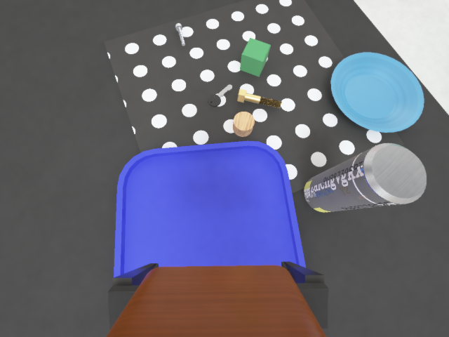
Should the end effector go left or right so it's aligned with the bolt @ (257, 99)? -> right
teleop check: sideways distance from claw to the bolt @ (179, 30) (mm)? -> left 75
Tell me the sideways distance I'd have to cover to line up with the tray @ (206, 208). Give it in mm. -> left 21
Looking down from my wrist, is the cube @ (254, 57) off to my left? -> nope
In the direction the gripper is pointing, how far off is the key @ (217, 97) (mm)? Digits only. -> 182
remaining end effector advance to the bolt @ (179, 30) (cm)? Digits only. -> 21.8
